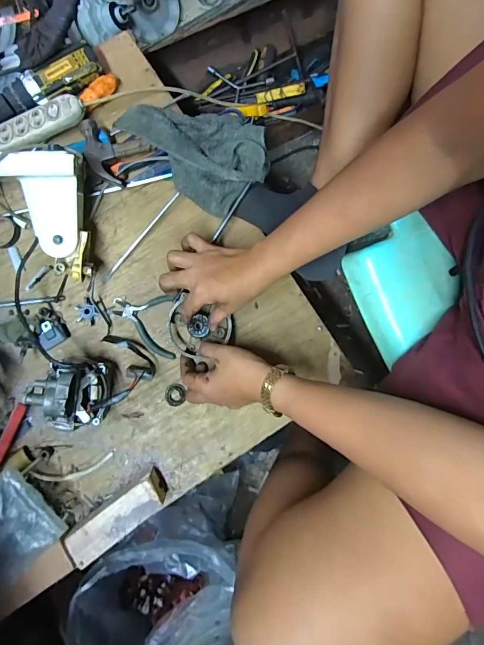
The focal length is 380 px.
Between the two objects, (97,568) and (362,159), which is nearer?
(362,159)

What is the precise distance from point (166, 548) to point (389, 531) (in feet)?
1.06

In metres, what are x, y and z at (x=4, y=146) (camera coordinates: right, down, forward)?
(-0.343, -0.255, 0.482)

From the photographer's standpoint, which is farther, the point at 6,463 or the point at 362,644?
the point at 6,463

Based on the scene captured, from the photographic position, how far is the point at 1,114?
47.4 cm

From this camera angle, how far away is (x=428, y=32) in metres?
0.35

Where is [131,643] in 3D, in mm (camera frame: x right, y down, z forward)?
(-164, 439, 640)

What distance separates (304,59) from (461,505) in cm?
85.9

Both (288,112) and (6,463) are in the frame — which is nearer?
(6,463)

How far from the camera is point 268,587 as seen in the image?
372 millimetres

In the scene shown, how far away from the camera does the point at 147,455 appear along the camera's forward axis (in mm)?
548

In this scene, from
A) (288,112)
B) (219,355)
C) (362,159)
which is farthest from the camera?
(288,112)

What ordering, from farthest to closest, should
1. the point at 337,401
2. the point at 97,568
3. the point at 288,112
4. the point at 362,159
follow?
the point at 288,112
the point at 97,568
the point at 337,401
the point at 362,159

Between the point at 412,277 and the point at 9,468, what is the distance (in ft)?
1.80

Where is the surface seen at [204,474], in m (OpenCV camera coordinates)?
(-0.053, 0.187, 0.552)

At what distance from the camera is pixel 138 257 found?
0.54 metres

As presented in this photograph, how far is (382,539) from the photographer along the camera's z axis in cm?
38.2

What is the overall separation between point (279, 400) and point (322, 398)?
0.05 m

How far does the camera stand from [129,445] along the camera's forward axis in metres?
0.55

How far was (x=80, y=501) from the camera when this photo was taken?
537 millimetres

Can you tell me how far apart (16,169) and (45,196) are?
0.05m

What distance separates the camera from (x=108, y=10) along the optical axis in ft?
1.82

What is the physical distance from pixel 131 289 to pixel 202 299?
140 mm
